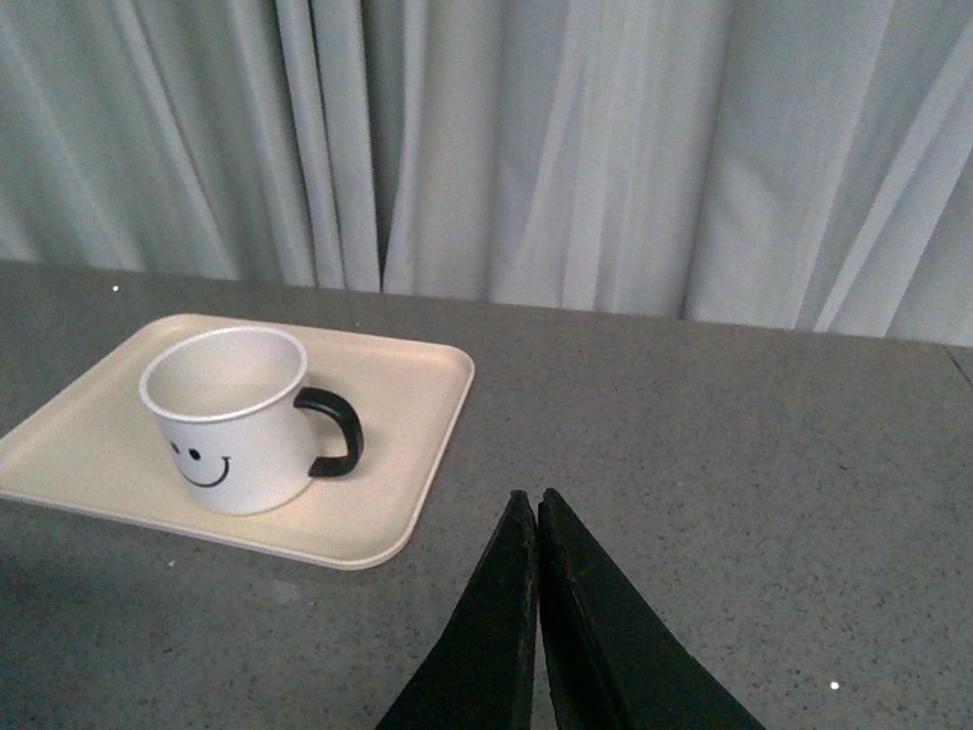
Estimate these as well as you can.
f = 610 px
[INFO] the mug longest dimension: 120 mm
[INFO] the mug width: 85 mm
